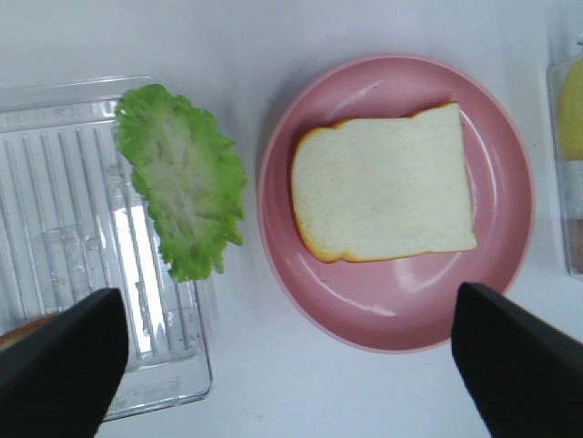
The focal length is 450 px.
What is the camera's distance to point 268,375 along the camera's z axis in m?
0.337

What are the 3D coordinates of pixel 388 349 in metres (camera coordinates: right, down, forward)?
(0.071, 0.108, 0.324)

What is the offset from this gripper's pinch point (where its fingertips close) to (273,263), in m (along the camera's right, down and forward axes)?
(-0.011, 0.012, 0.184)

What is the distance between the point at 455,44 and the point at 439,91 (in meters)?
0.049

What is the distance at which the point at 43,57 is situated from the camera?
0.298 metres

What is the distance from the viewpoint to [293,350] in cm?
34.0

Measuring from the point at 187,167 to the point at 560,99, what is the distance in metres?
0.303

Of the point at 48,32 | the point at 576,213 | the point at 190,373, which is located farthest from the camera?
the point at 576,213

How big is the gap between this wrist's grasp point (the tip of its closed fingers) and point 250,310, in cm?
22.0

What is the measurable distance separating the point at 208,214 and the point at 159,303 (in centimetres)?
10.7

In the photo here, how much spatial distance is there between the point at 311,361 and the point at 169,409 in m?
0.107

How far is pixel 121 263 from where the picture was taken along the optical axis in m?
0.313

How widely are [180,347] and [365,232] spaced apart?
0.511 ft

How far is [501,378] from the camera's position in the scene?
0.099 meters

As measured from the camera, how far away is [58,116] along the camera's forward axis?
301 millimetres

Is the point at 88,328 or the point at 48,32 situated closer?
the point at 88,328

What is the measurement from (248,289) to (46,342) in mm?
247

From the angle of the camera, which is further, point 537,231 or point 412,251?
point 537,231

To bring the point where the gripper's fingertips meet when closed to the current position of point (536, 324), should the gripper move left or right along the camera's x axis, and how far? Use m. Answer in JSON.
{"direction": "right", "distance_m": 0.052}

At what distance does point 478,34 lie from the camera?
359 millimetres

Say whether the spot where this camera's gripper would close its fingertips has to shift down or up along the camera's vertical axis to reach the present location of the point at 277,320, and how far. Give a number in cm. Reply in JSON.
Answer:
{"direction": "down", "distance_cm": 5.9}

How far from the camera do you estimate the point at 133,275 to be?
1.032 ft

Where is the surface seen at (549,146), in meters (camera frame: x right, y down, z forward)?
(0.216, -0.043, 0.377)

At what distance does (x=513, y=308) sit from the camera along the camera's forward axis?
10.1 cm

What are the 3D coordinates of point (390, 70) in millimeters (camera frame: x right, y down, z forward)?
(72, -92, 324)

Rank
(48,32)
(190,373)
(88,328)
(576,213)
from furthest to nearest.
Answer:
(576,213) → (190,373) → (48,32) → (88,328)

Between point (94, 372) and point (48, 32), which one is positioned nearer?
point (94, 372)
